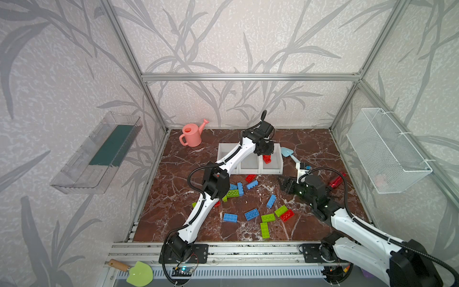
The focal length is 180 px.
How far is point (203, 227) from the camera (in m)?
0.826
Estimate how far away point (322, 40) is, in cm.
84.8
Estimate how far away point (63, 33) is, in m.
0.565
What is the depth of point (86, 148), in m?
0.649
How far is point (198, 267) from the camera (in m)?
0.719
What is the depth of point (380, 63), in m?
0.853
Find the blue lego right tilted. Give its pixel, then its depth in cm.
(272, 199), 87.8 cm
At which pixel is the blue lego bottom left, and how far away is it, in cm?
(227, 217), 83.5 cm
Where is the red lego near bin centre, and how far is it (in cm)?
(250, 178), 95.6 cm
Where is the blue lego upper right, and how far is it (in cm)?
(255, 183), 93.6 cm
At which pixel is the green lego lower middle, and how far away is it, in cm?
(269, 218), 84.0 cm
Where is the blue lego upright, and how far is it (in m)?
(239, 185), 0.937 m
